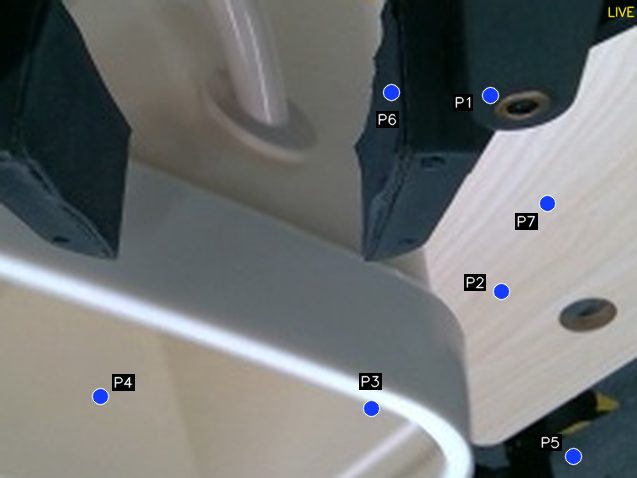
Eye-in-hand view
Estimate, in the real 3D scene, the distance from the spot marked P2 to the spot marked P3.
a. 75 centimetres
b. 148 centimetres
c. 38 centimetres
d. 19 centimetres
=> c
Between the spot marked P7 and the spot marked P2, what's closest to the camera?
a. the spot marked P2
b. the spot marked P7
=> b
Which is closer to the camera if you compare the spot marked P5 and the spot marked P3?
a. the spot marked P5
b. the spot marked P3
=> b
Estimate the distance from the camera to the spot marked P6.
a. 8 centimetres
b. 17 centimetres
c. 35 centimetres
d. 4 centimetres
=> a
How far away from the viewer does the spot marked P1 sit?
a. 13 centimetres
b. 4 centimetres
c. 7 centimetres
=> c
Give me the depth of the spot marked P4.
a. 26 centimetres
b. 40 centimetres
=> a
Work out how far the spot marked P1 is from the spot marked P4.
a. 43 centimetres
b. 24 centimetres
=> b
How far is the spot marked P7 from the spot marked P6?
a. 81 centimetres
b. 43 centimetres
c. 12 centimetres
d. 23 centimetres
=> b
